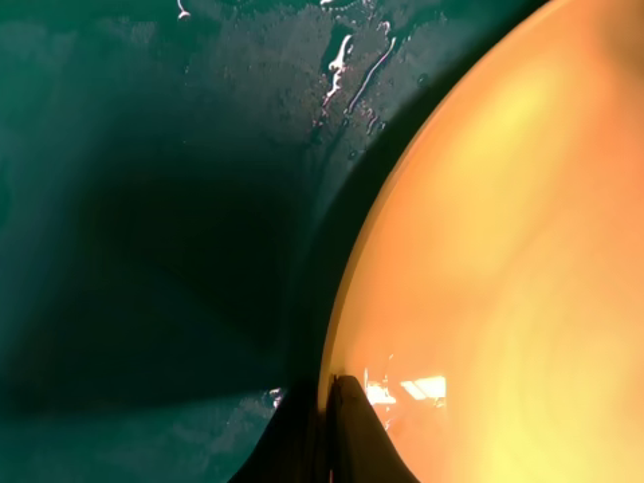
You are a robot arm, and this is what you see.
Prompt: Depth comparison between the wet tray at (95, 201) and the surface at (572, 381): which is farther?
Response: the surface at (572, 381)

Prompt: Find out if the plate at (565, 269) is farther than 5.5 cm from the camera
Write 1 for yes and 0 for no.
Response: 1

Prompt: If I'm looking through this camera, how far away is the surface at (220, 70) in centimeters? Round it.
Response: 9 cm

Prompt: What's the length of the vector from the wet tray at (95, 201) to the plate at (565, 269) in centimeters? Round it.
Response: 11 cm

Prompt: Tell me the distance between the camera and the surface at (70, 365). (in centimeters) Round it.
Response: 10 cm

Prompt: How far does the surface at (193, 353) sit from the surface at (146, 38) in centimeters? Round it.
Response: 7 cm

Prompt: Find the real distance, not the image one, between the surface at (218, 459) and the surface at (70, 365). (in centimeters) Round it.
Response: 4 cm

